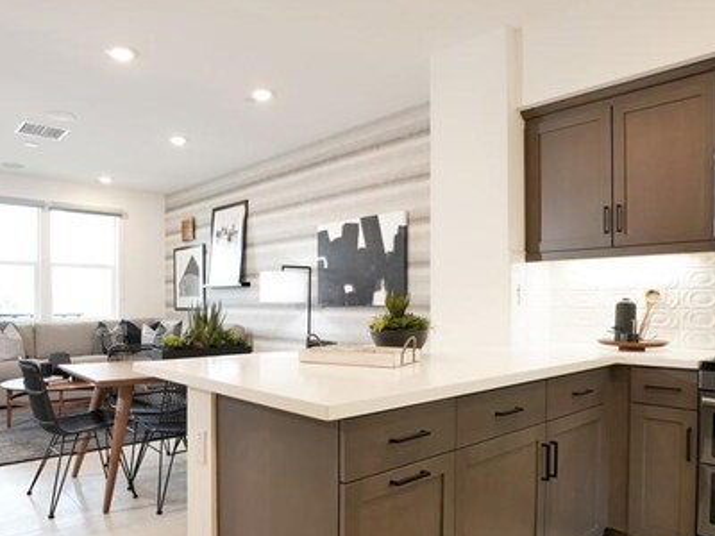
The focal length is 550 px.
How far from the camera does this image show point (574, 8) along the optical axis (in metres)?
3.10

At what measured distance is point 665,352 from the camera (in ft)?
8.91

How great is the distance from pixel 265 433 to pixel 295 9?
2.35m

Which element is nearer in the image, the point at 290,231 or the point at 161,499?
the point at 161,499

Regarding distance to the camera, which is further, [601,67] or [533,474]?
[601,67]

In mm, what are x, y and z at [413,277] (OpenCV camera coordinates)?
(440, 88, 4411)

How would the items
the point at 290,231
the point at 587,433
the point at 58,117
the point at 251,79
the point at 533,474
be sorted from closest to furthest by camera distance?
the point at 533,474 → the point at 587,433 → the point at 251,79 → the point at 58,117 → the point at 290,231

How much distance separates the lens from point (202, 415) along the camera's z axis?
6.07ft

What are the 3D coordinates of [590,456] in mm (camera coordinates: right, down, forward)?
(1045, 854, 2469)

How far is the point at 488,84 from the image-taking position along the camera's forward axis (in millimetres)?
3340

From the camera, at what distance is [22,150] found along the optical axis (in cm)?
568

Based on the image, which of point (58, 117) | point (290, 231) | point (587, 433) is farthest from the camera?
point (290, 231)

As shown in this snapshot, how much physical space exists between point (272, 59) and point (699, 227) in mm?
2630

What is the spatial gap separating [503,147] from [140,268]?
19.8 feet

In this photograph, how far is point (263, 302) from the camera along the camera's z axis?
572 cm

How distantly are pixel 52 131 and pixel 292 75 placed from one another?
8.72 feet

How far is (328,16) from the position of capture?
10.2 feet

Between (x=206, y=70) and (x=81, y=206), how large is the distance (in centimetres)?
446

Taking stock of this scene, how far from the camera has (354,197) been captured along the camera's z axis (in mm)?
4939

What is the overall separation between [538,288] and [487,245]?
0.44m

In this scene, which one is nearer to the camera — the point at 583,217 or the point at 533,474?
the point at 533,474

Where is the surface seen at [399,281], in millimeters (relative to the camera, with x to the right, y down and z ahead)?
(330, 118, 4465)

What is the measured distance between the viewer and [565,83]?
3105mm
